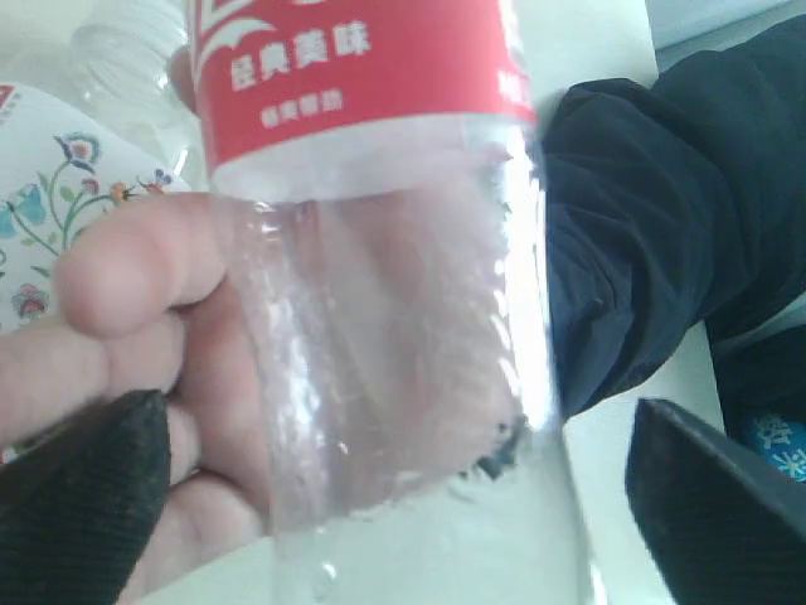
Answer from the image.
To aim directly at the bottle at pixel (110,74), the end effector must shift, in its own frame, up.
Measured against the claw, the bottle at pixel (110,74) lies left.
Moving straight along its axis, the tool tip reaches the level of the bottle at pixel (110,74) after 140 mm.
